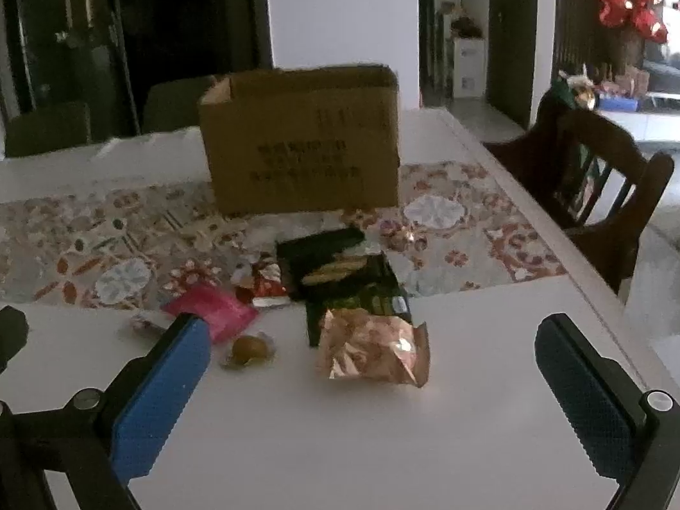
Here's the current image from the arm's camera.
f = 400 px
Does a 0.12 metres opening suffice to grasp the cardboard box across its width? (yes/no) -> No
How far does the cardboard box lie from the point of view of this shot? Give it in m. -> 0.449
